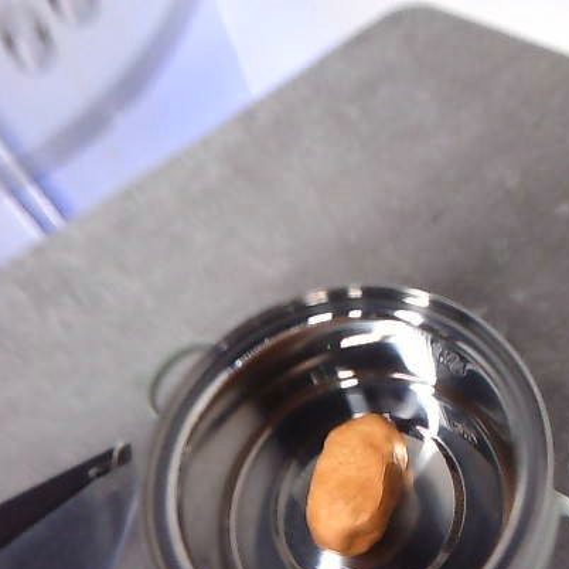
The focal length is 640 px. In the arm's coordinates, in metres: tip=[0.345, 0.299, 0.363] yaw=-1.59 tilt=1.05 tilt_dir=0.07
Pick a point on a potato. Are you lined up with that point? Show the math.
Potato: at (358, 473)
Spot straight below the gripper: below the picture
Error right in the picture ≈ -0.035 m
Error up in the picture ≈ 0.114 m
Picture right, in the arm's axes = (cos(yaw), sin(yaw)) = (cos(-1.59), sin(-1.59)) = (-0.019, -1.000)
Picture up, in the arm's axes = (-sin(yaw), cos(yaw)) = (1.000, -0.019)
Move = error right × picture right + error up × picture up = -0.035 × (-0.019, -1.000) + 0.114 × (1.000, -0.019) = (0.115, 0.033) m
Goal = tip + move = (0.345, 0.299) + (0.115, 0.033) = (0.460, 0.332) m
Length of the move = √(0.115² + 0.033²) = 0.120 m
Lined up (within 0.02 m)? 0.120 ≥ 0.02, so no
